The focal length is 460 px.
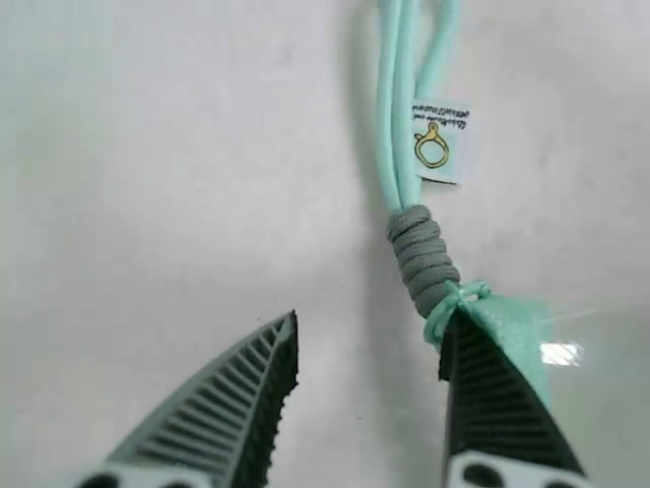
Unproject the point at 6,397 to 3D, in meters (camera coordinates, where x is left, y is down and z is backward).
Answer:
(0.119, 0.056, -0.170)

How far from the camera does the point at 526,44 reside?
0.176 meters

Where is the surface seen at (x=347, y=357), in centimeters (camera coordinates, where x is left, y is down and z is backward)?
(-0.8, 4.1, -16.6)

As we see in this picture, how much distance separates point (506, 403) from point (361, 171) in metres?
0.103

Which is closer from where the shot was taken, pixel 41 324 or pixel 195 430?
pixel 195 430

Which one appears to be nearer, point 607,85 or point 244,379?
point 244,379

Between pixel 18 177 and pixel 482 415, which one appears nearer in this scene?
pixel 482 415

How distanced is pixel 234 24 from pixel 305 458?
165 mm

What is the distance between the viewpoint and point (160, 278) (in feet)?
0.564

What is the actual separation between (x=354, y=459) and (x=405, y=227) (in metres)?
0.085

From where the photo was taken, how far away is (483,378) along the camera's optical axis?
100 mm

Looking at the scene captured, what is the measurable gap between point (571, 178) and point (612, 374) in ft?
0.234

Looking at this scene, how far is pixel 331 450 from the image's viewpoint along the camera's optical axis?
164mm

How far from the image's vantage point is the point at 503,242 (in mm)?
168

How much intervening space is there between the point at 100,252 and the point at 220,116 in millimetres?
69

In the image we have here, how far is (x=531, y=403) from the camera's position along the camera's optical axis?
0.093 meters

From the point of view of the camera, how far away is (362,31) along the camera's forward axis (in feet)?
0.587

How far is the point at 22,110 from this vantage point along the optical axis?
181 mm

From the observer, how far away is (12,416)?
170 millimetres

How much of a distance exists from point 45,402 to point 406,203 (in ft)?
0.493

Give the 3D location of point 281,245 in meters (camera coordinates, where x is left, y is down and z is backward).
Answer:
(0.016, 0.000, -0.171)
